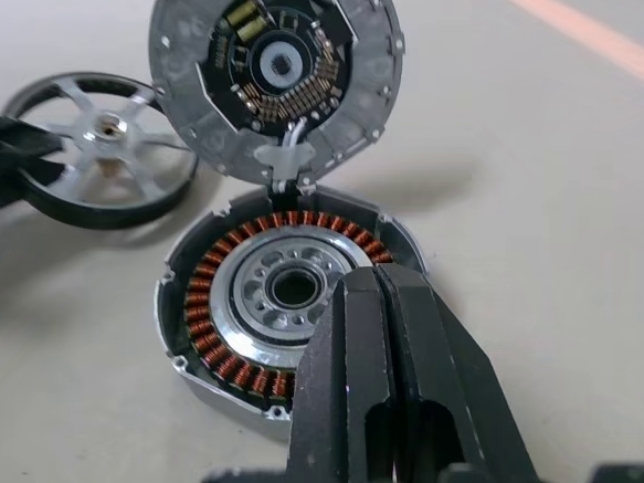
How far from the camera would you say the lid near (275, 69) is in cm? Number only.
16.1
How do point (318, 392) and point (244, 263) compare, which is closer to the camera?
point (318, 392)
what's the real distance point (261, 65) to the lid near (275, 69)
Give it in cm. Number only.
0.5
30 centimeters: is point (245, 385) farther than that from the camera? Reply YES or NO.
NO
depth check: point (428, 443) vs point (105, 450), which is farther
point (105, 450)
camera to point (102, 423) distance pls
Give it in cm. Number only.
15.4
Checking: how far is point (261, 65) from my camera right now in cm? Number only.
16.0
